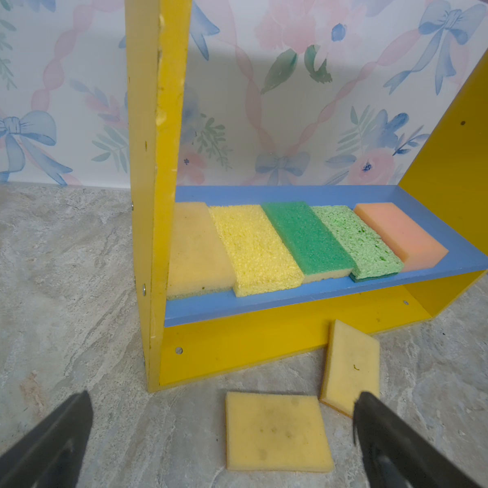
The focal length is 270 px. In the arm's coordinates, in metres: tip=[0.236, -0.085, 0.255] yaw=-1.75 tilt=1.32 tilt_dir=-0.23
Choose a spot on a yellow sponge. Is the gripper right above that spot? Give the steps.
Yellow sponge: at (267, 270)
Where the gripper would land: below the image
Error right in the image ≈ 0.067 m
Error up in the image ≈ 0.159 m
Image right, in the arm's axes = (cos(yaw), sin(yaw)) = (cos(-1.75), sin(-1.75)) = (-0.178, -0.984)
Image up, in the arm's axes = (-sin(yaw), cos(yaw)) = (0.984, -0.178)
Move = error right × image right + error up × image up = 0.067 × (-0.178, -0.984) + 0.159 × (0.984, -0.178) = (0.145, -0.094) m
New position = tip + move = (0.236, -0.085) + (0.145, -0.094) = (0.381, -0.179) m
Distance to move = √(0.145² + (-0.094)²) = 0.173 m
Lined up (within 0.02 m)? 0.173 ≥ 0.02, so no
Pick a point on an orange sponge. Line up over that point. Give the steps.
Orange sponge: at (411, 242)
Where the gripper would land: below the image
Error right in the image ≈ 0.259 m
Error up in the image ≈ 0.222 m
Image right, in the arm's axes = (cos(yaw), sin(yaw)) = (cos(-1.75), sin(-1.75)) = (-0.178, -0.984)
Image up, in the arm's axes = (-sin(yaw), cos(yaw)) = (0.984, -0.178)
Move = error right × image right + error up × image up = 0.259 × (-0.178, -0.984) + 0.222 × (0.984, -0.178) = (0.172, -0.294) m
New position = tip + move = (0.236, -0.085) + (0.172, -0.294) = (0.408, -0.379) m
Distance to move = √(0.172² + (-0.294)²) = 0.341 m
Lined up before moving (within 0.02 m)? 0.341 ≥ 0.02, so no
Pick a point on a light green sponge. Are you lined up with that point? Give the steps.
Light green sponge: at (375, 260)
Where the gripper would land: below the image
Error right in the image ≈ 0.203 m
Error up in the image ≈ 0.194 m
Image right, in the arm's axes = (cos(yaw), sin(yaw)) = (cos(-1.75), sin(-1.75)) = (-0.178, -0.984)
Image up, in the arm's axes = (-sin(yaw), cos(yaw)) = (0.984, -0.178)
Move = error right × image right + error up × image up = 0.203 × (-0.178, -0.984) + 0.194 × (0.984, -0.178) = (0.155, -0.234) m
New position = tip + move = (0.236, -0.085) + (0.155, -0.234) = (0.391, -0.319) m
Distance to move = √(0.155² + (-0.234)²) = 0.281 m
Lined up (within 0.02 m)? 0.281 ≥ 0.02, so no
